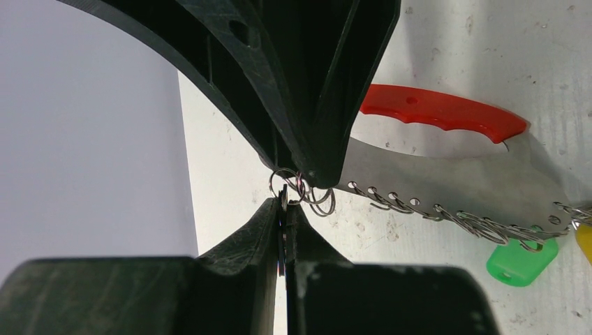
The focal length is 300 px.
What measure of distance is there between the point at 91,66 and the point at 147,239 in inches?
13.16

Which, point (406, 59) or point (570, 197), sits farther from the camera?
point (406, 59)

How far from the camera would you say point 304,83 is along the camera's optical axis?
10.4cm

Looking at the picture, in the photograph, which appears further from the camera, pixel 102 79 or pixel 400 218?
pixel 102 79

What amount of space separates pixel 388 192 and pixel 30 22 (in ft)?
2.067

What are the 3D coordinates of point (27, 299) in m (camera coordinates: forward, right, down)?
(0.030, -0.027, 0.013)

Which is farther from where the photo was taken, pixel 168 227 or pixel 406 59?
pixel 168 227

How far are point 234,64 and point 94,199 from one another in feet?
1.770

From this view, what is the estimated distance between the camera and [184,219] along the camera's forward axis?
635mm

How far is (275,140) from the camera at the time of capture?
0.453 ft

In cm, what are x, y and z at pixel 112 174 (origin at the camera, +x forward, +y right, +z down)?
(55.2, -33.4, 0.6)

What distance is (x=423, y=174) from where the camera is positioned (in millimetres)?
148

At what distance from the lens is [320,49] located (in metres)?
0.106

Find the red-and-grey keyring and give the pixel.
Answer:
(447, 179)

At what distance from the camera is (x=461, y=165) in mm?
153

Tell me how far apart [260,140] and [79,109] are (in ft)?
1.762

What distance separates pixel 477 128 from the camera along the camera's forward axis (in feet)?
0.576

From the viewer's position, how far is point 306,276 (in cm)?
3.2
